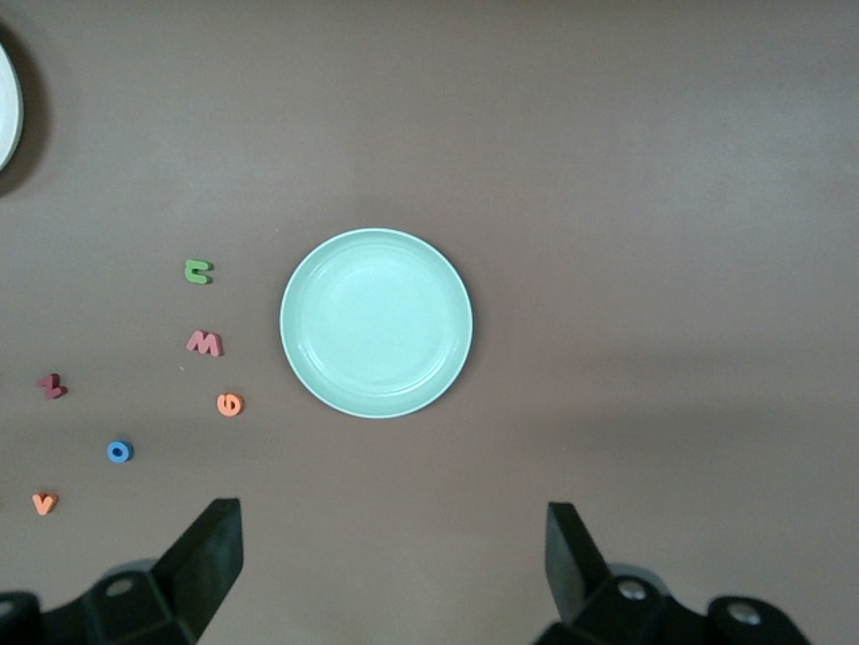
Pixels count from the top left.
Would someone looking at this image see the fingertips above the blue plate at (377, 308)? No.
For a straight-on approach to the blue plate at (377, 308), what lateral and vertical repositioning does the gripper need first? Relative to where the gripper currently aims, the blue plate lies 4 cm left and 3 cm up.
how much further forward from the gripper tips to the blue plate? The forward offset of the blue plate from the gripper's fingertips along the gripper's axis is 39 cm.
